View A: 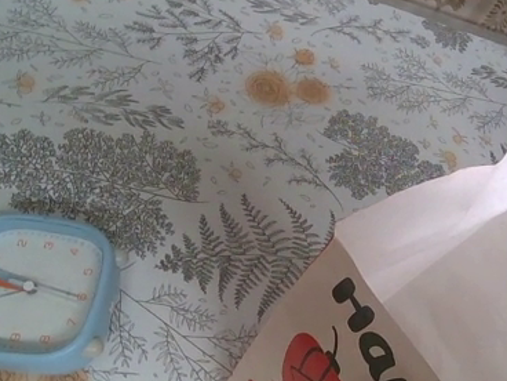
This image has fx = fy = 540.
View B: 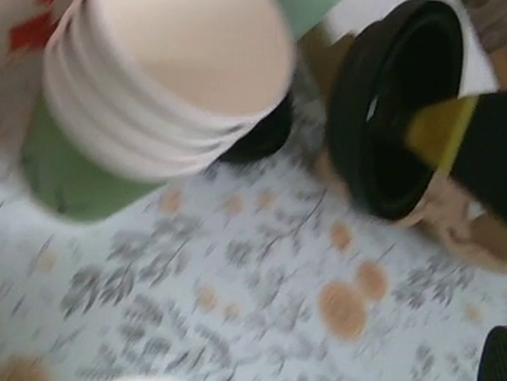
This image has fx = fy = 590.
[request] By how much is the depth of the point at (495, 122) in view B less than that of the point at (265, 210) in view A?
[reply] 19.4 centimeters
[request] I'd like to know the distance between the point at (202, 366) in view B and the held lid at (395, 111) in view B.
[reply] 17.7 centimeters
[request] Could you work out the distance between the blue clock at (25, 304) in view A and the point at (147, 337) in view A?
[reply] 7.9 centimeters
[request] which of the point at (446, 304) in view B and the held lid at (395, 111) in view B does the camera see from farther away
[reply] the point at (446, 304) in view B
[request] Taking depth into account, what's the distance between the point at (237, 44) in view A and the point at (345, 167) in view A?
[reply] 15.1 centimeters
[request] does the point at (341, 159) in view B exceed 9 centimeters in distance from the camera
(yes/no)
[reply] yes
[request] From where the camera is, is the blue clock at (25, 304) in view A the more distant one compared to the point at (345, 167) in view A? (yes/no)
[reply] no
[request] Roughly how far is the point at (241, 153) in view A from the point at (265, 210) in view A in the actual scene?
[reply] 5.3 centimeters
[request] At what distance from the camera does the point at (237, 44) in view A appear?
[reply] 50.2 centimeters
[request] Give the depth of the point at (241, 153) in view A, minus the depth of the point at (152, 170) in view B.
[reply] 20.9 centimeters
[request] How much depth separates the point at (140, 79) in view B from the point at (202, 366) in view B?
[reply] 15.0 centimeters
